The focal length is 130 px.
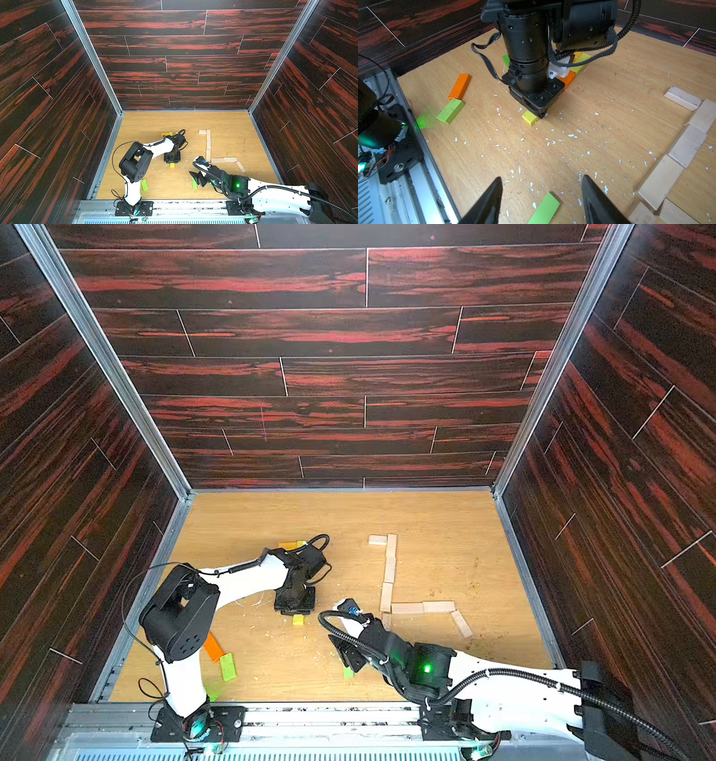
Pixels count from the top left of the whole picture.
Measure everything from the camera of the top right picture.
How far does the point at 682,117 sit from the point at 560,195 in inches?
12.18

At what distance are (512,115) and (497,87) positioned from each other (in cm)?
11.0

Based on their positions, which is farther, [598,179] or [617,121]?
[617,121]

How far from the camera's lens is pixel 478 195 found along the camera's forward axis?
225mm

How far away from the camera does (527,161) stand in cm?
24.9

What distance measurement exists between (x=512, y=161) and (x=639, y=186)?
22.6 cm

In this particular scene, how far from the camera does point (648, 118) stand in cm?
28.0

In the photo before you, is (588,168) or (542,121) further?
(542,121)

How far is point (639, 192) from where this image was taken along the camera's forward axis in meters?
0.200

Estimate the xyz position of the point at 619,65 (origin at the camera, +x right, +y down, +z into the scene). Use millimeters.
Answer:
(240, -127, 376)

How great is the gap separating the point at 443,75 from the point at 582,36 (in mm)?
448

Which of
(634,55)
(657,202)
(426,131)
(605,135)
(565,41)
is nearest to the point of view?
(565,41)

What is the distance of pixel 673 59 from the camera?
0.374 m

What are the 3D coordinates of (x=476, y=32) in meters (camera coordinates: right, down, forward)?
(-0.291, -0.340, 0.579)

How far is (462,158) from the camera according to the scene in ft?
0.857

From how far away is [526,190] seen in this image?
223mm

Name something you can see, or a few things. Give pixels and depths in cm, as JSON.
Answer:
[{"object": "green block", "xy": [544, 208], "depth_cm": 19.8}]

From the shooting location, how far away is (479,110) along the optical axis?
323 millimetres
